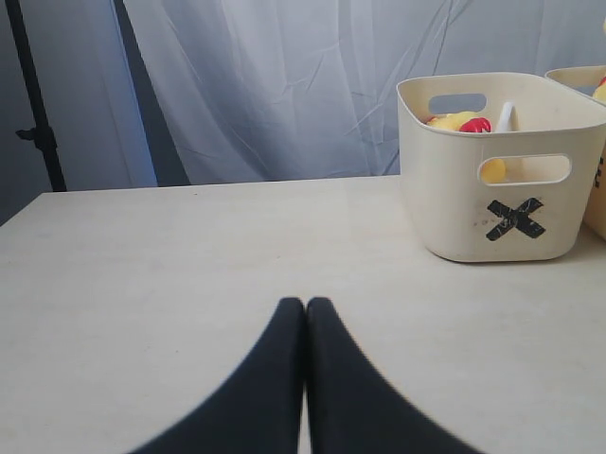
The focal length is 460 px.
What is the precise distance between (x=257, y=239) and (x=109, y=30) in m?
0.567

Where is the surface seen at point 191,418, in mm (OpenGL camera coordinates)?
(-16, -30, -67)

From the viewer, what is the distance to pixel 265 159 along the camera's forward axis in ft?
3.044

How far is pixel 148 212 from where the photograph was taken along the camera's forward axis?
0.643 m

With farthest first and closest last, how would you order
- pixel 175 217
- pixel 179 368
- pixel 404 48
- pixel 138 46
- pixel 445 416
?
pixel 138 46 → pixel 404 48 → pixel 175 217 → pixel 179 368 → pixel 445 416

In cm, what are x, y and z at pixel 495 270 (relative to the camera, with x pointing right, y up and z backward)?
(19.3, -6.5, -46.8)

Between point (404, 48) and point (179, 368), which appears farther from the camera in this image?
point (404, 48)

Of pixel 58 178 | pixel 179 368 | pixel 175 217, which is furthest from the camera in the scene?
pixel 58 178

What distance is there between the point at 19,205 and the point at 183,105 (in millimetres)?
358

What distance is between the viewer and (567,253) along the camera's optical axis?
488mm

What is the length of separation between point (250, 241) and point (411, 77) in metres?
0.422

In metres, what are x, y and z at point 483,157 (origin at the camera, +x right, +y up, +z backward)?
(0.161, 0.043, -0.414)

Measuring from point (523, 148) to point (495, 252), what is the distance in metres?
0.114

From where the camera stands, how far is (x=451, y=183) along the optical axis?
43.9 cm

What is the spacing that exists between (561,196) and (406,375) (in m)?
0.223

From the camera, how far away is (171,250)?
0.546 meters

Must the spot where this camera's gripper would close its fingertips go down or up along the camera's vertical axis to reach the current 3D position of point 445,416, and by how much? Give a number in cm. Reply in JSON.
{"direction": "down", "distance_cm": 11.3}

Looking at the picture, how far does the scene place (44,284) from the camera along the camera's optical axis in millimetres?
500

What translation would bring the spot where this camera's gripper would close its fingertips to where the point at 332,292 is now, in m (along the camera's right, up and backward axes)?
(0.029, -0.053, -0.335)

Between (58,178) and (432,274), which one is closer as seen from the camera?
(432,274)

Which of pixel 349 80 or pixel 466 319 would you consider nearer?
pixel 466 319

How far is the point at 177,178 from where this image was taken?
1.039 meters

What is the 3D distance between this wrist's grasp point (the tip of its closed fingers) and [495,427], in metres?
0.260

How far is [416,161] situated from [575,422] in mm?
266

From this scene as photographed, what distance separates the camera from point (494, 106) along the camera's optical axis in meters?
0.632

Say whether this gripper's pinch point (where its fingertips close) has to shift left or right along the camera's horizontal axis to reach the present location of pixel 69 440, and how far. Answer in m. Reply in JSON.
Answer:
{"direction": "left", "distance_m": 0.163}

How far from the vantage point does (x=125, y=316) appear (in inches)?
17.43
